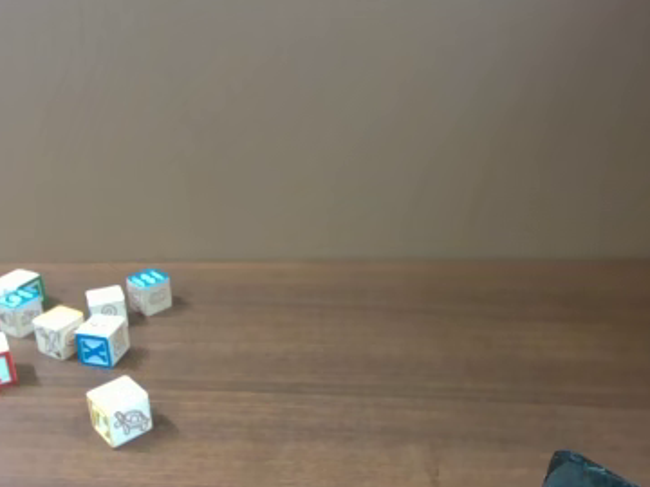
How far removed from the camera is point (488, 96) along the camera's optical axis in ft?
1.94

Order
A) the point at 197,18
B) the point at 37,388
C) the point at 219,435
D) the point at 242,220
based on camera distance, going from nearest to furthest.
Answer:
the point at 219,435, the point at 37,388, the point at 197,18, the point at 242,220

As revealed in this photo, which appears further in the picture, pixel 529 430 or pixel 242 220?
pixel 242 220

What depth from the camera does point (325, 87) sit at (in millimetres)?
578

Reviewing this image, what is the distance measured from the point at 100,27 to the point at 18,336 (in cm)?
29.8

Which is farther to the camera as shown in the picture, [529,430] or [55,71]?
[55,71]

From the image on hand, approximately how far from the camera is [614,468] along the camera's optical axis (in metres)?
0.36

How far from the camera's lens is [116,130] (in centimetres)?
58.2

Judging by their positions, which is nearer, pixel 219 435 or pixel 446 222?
pixel 219 435

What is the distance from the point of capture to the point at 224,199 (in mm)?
616

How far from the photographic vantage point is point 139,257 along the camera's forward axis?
0.64 meters

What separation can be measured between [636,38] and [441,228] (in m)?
0.25

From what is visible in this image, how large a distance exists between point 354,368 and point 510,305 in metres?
0.18

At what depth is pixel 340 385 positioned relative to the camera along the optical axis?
16.89 inches

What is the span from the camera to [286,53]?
564mm

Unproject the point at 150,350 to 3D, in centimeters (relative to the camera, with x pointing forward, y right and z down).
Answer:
(46.6, -14.4, 8.8)

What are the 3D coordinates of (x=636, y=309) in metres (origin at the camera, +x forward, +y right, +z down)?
(0.548, 0.273, 0.059)

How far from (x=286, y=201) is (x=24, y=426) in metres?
0.34

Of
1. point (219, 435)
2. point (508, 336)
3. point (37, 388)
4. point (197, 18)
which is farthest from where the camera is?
point (197, 18)

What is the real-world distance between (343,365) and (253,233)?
0.23 meters

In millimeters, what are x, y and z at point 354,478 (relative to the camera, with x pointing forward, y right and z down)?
(344, 17, 139)

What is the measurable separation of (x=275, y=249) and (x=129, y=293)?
0.18 meters

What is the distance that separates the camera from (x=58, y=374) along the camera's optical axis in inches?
16.92
